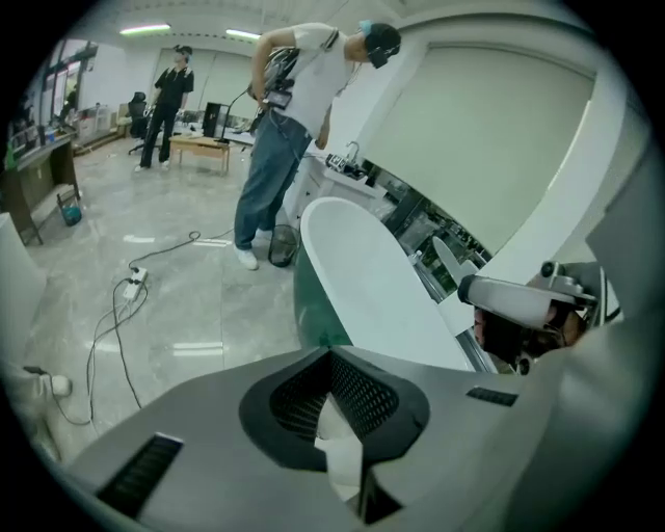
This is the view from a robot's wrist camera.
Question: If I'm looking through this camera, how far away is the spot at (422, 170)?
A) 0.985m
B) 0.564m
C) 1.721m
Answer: A

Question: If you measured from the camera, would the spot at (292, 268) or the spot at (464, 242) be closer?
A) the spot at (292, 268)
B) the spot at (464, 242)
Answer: A

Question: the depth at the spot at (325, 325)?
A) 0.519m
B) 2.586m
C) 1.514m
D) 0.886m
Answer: A

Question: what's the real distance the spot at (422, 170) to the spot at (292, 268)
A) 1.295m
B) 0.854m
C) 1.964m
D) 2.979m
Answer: A

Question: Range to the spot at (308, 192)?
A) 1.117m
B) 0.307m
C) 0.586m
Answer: A

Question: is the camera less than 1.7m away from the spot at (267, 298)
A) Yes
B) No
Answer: A

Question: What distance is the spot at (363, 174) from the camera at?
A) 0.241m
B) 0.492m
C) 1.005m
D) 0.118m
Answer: C

